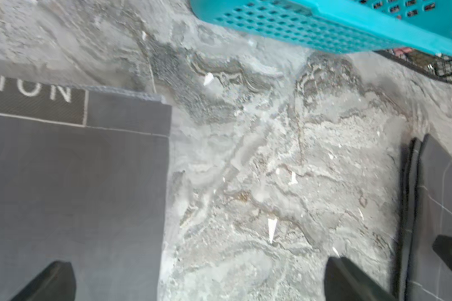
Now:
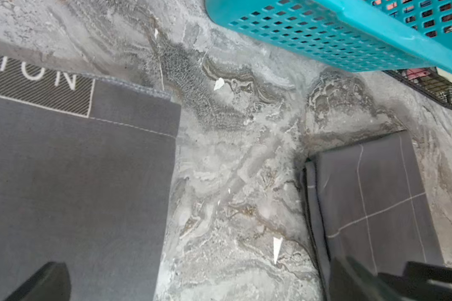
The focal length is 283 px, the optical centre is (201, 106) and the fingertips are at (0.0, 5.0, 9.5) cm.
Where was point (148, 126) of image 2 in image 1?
[142, 129]
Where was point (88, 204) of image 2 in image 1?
[91, 205]
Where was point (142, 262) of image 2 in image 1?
[145, 253]
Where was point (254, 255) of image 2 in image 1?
[251, 237]
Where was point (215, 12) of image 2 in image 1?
[199, 9]
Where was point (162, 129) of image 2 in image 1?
[154, 130]
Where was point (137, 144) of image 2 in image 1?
[132, 147]
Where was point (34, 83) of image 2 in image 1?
[31, 99]
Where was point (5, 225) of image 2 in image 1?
[17, 231]
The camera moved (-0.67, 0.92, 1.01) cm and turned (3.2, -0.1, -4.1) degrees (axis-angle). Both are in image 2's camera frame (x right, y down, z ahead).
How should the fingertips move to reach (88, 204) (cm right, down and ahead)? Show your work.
In image 1: (91, 205)
Lens distortion: small, but non-square pixels can throw off triangulation
Depth ≈ 14.8 cm
Right of the camera ≈ -5.9 cm
Down from the camera ≈ 4.8 cm
From the fingertips = (right, down, depth) − fingertips = (-5.9, 4.8, 14.8) − (0.0, 5.0, 9.5) = (-5.9, -0.2, 5.3) cm
Is that point where the fingertips would close? no
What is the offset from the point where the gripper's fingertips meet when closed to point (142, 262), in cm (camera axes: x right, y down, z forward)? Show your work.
In image 1: (145, 253)
Lens distortion: small
With the camera's turn undone = (145, 253) rotated by (-3.2, 0.1, 4.1) degrees = (133, 269)
Shift in x = 133 − 142 = -9 px, too small to triangulate
Depth ≈ 15.4 cm
Right of the camera ≈ -3.2 cm
Down from the camera ≈ 8.0 cm
From the fingertips = (right, down, depth) − fingertips = (-3.2, 8.0, 15.4) − (0.0, 5.0, 9.5) = (-3.2, 3.0, 5.9) cm
Is that point where the fingertips would close? no
